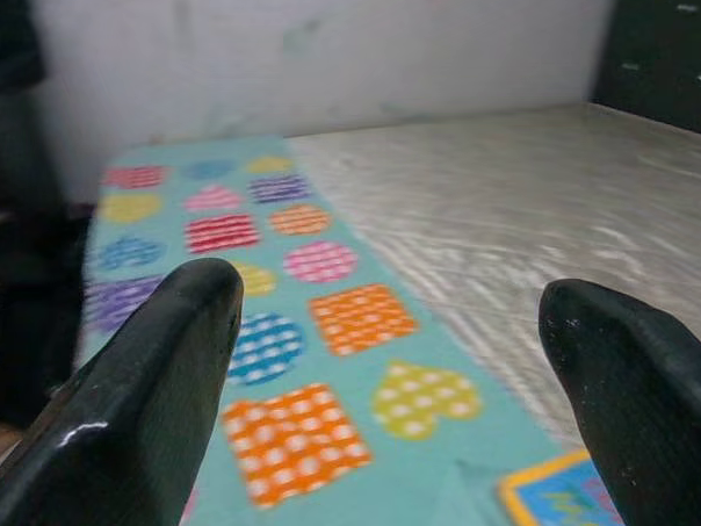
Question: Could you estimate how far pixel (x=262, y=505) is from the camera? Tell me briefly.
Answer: 0.455 m from the camera.

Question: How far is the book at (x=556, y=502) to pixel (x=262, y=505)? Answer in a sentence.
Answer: I'd say 0.281 m.

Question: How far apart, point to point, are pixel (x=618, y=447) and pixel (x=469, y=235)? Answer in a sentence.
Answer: I'd say 0.863 m.

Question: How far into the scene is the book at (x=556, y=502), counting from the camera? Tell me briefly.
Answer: Somewhere near 0.449 m.

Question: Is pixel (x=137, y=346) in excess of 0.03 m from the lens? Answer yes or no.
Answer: yes

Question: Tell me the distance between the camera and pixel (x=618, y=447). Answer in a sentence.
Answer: The camera is 0.076 m from pixel (x=618, y=447).

